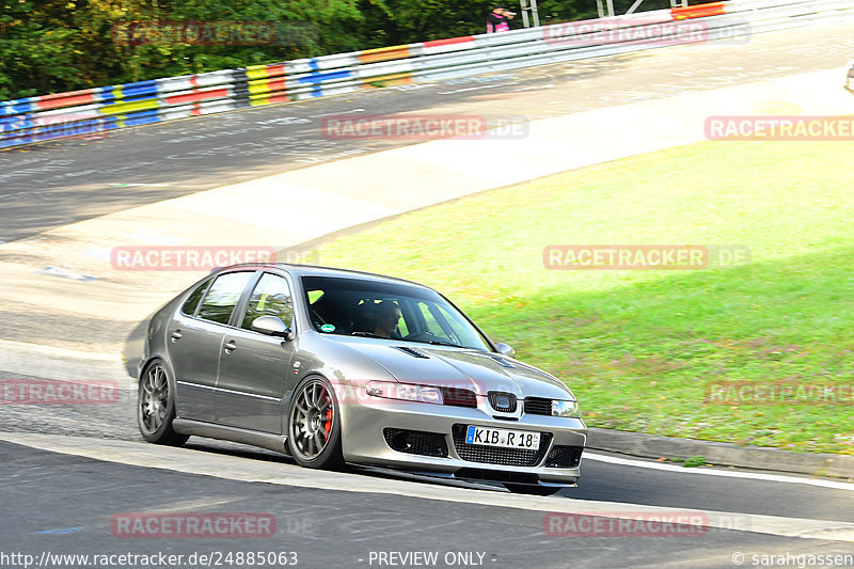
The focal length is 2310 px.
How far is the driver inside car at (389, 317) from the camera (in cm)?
1698.4
